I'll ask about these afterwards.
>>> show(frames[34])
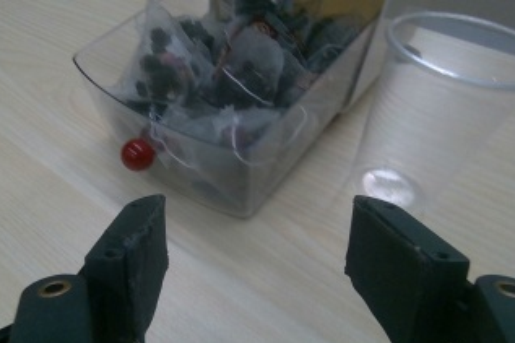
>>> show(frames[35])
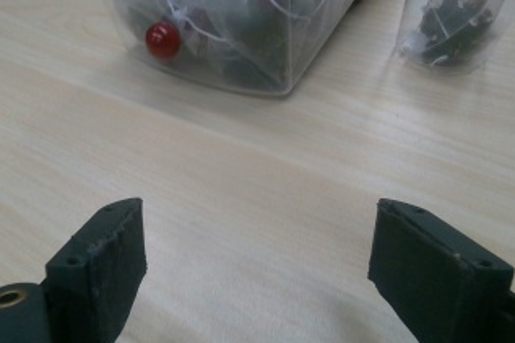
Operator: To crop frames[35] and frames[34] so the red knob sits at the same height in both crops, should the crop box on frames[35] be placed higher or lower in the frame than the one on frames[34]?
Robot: Higher
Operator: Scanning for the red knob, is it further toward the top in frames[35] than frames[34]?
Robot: Yes
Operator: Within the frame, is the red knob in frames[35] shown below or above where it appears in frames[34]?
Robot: Above
